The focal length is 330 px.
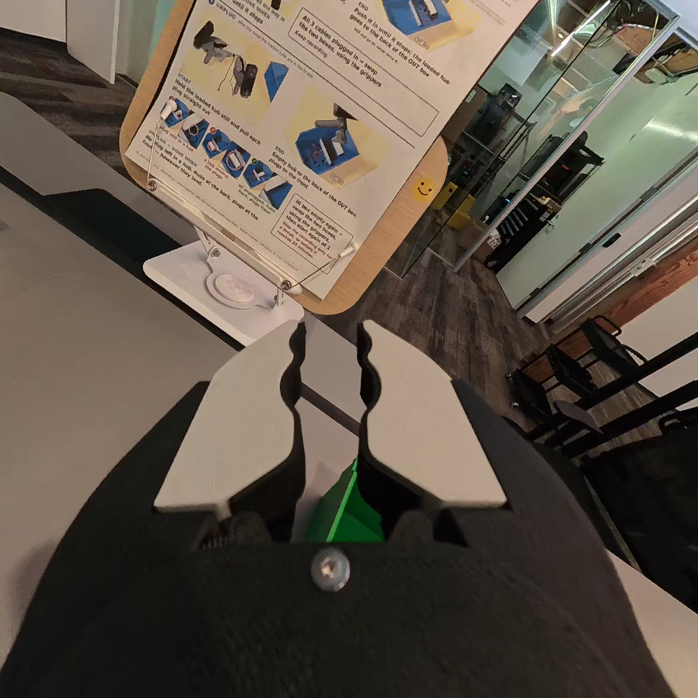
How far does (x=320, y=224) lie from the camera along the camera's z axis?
0.368 metres

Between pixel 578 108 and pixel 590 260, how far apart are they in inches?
70.22

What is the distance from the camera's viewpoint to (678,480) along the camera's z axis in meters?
1.105

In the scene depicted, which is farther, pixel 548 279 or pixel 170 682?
pixel 548 279

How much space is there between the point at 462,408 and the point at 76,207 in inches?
24.41

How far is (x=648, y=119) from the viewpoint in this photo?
4.059 meters

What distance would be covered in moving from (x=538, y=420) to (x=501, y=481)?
2713 millimetres

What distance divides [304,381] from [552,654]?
45.1 cm

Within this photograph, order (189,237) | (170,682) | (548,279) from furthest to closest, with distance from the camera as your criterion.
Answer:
1. (548,279)
2. (189,237)
3. (170,682)

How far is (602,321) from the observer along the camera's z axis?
2.502 m

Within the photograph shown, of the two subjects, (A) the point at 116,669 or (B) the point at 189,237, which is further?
(B) the point at 189,237

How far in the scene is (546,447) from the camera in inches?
49.55

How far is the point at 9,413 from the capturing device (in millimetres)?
274

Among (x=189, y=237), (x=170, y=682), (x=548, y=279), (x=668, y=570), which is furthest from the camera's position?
(x=548, y=279)

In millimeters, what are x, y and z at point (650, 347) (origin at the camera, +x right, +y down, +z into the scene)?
(3745, -22, 4246)

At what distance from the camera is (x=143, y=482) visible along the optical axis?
0.217ft

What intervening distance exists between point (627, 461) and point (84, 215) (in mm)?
1681

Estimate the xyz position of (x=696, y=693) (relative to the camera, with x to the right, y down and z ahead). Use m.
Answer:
(0.542, 0.540, 0.547)

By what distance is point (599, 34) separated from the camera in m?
3.437

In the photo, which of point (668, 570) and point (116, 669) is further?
point (668, 570)

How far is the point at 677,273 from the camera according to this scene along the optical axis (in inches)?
86.99

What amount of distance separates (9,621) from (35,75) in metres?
3.167

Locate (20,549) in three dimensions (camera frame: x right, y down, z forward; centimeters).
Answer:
(-24.1, 14.6, 23.0)
